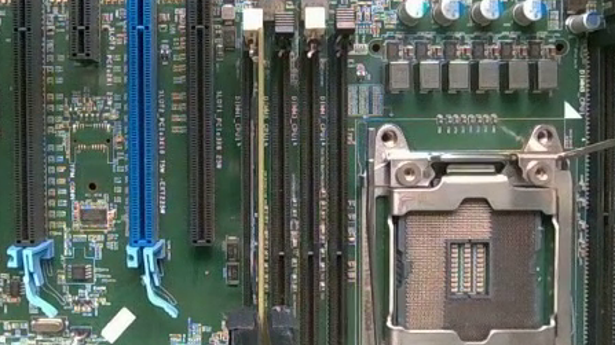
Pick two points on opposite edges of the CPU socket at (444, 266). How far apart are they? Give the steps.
Real size ≈ 7.7 cm
Endpoints: (362, 266), (573, 266)
Apparent size = 573 − 362 = 211 px
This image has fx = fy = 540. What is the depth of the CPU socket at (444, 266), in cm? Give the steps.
Distance from the camera = focal length × real size ÷ apparent size = 540 × 7.7 ÷ 211 = 19.7 cm
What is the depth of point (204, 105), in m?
0.194
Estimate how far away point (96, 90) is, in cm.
19.8
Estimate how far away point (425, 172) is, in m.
0.194
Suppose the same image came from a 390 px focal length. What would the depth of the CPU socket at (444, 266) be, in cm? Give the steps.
Distance from the camera = focal length × real size ÷ apparent size = 390 × 7.7 ÷ 211 = 14.2 cm
